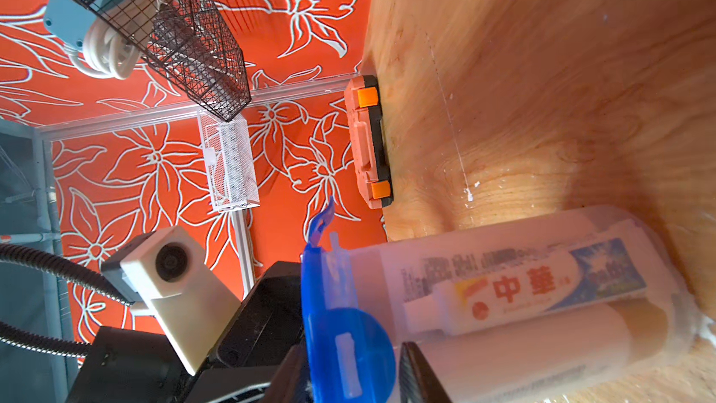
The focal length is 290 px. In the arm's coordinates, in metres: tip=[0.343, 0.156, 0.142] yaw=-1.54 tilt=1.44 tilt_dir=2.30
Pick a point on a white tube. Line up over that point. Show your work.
White tube: pixel (531, 354)
Where the gripper would land: (356, 359)
Gap right in the image: about 0.009 m
Gap up in the image: about -0.005 m
Image right, in the arm's axes = (cos(yaw), sin(yaw)) = (cos(-1.54), sin(-1.54)) = (0.031, -1.000)
Image up, in the arm's axes = (-sin(yaw), cos(yaw)) = (1.000, 0.031)
Move = gap right * image right + gap up * image up = 0.009 * (0.031, -1.000) + (-0.005) * (1.000, 0.031) = (-0.005, -0.009) m
Target = tip + move = (0.343, 0.156) + (-0.005, -0.009) = (0.338, 0.147) m
Length of the move = sqrt((-0.005)^2 + (-0.009)^2) = 0.010 m
Lined up already (within 0.02 m)? 0.010 < 0.02, so yes
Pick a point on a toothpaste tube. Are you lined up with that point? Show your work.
Toothpaste tube: pixel (531, 288)
Where the gripper would land: (356, 359)
Gap right in the image: about -0.011 m (measured in the arm's xy plane; from this camera angle, the point appears right of the landing spot)
Gap up in the image: about -0.005 m (measured in the arm's xy plane; from this camera angle, the point appears above the landing spot)
Image right, in the arm's axes = (cos(yaw), sin(yaw)) = (cos(-1.54), sin(-1.54)) = (0.031, -1.000)
Image up, in the arm's axes = (-sin(yaw), cos(yaw)) = (1.000, 0.031)
Move = gap right * image right + gap up * image up = -0.011 * (0.031, -1.000) + (-0.005) * (1.000, 0.031) = (-0.005, 0.011) m
Target = tip + move = (0.343, 0.156) + (-0.005, 0.011) = (0.338, 0.167) m
Length of the move = sqrt((-0.005)^2 + 0.011^2) = 0.012 m
Lined up (within 0.02 m)? 0.012 < 0.02, so yes
